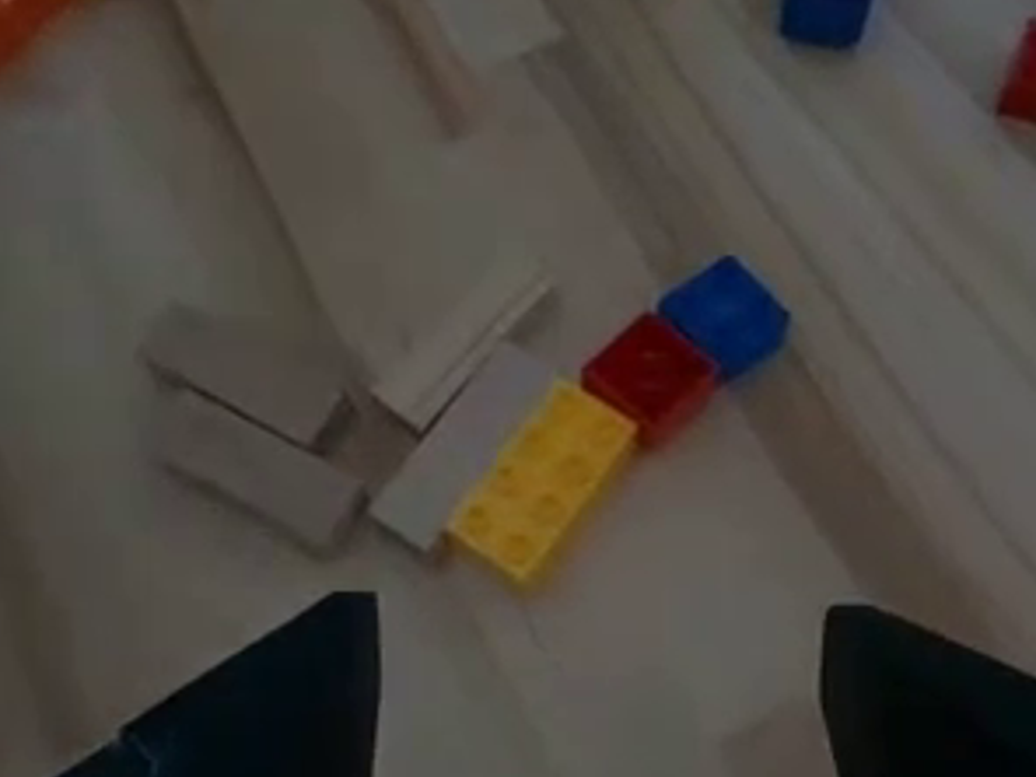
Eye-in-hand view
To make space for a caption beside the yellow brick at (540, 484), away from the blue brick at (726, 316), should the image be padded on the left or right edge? left
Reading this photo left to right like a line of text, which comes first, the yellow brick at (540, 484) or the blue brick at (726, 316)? the yellow brick
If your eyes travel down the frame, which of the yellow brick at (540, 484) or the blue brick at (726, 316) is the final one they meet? the yellow brick
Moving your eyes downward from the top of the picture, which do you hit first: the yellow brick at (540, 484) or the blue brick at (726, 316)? the blue brick
